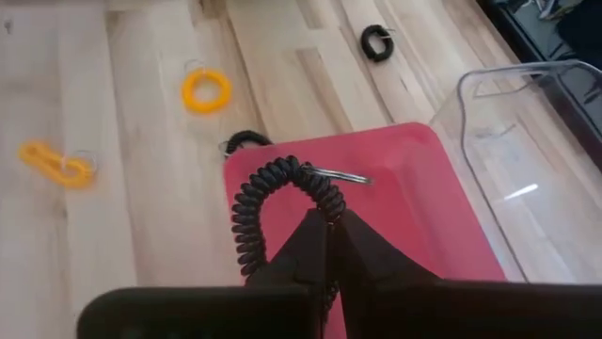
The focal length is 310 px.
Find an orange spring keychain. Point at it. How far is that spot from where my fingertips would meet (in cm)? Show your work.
Where the fingertips would meet: pixel (328, 223), depth ≈ 10.9 cm
Orange spring keychain: pixel (70, 170), depth ≈ 26.6 cm
Forward = object depth − fingertip depth = 26.6 − 10.9 = 15.7 cm
Right of the fingertips ≈ -21.2 cm
Down from the fingertips ≈ -1.9 cm
Total distance = √(forward² + right² + down²) = √(15.7² + (-21.2)² + (-1.9)²) = 26.4 cm
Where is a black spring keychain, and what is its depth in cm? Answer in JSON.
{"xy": [372, 29], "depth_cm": 39.5}
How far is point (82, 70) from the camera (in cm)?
31.0
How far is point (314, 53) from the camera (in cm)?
37.4
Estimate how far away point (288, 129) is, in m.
0.324
